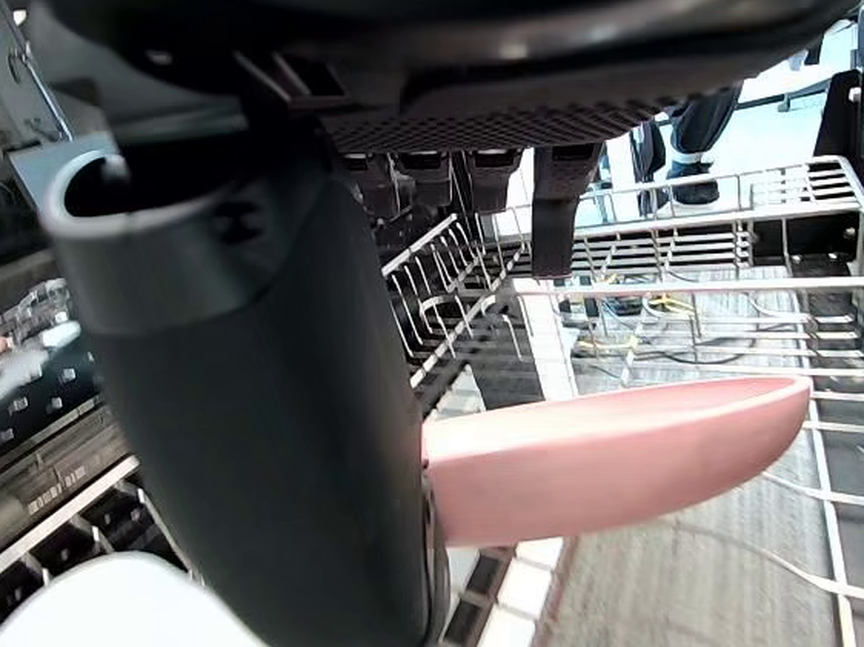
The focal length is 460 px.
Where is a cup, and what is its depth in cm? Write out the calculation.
Location: (620, 457)
Endpoints: (612, 393), (632, 523)
Size in pixels = √((632 - 612)² + (523 - 393)²) = 132 px
Actual size ≈ 3.2 cm
Depth = focal length · actual size / size in pixels = 460 · 3.2 / 132 = 11.2 cm
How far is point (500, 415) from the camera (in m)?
0.113
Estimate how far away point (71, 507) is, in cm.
22.7
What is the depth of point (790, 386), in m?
0.111
